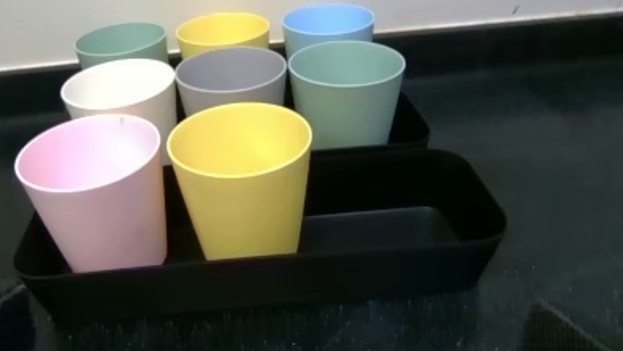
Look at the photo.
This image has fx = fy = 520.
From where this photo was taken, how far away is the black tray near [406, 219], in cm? Roughly 33.4 cm from the viewpoint.
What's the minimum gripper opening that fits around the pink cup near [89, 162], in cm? Close to 6.7 cm.
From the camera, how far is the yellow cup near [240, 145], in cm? Maybe 31.2 cm.
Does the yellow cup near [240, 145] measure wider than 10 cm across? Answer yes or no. no
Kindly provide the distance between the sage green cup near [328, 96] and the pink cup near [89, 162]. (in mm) They're about 153 mm apart.
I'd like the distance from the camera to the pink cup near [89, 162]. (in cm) Depth: 31.2 cm.
